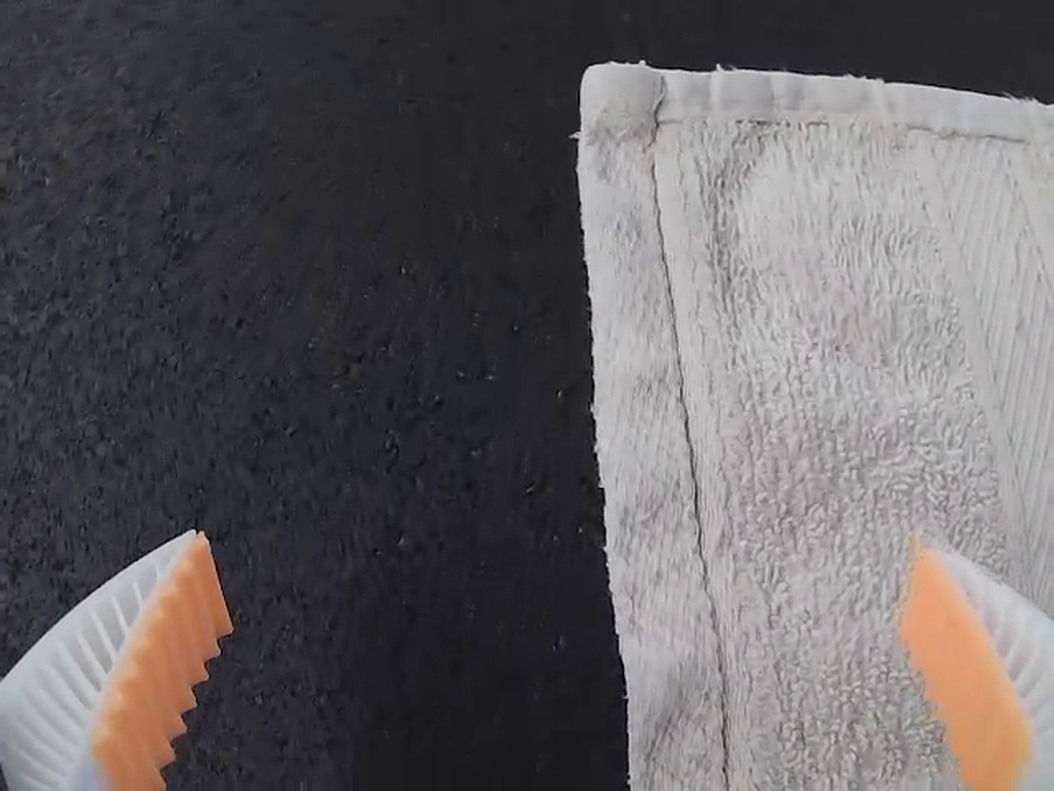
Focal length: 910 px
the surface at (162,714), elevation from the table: 1.1 in.
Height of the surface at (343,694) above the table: 0.0 in.
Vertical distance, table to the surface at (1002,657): 1.2 in.
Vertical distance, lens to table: 5.2 in.
